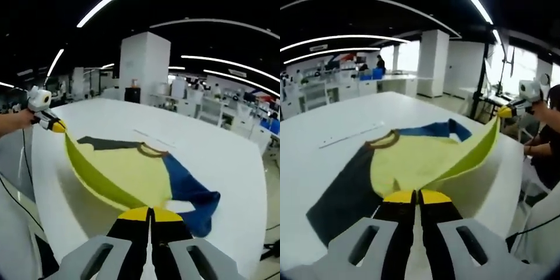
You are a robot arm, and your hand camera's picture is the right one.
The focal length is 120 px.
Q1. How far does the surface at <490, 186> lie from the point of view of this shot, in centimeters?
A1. Close to 28.3 centimeters.

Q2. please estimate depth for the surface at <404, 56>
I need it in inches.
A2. The surface at <404, 56> sits about 183.5 inches away.

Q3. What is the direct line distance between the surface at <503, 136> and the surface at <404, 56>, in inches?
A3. approx 222.8 inches

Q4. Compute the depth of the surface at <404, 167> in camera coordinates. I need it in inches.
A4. Estimated at 12.8 inches.

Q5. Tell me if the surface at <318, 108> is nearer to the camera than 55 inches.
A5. Yes

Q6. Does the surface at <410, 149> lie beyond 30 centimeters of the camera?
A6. Yes

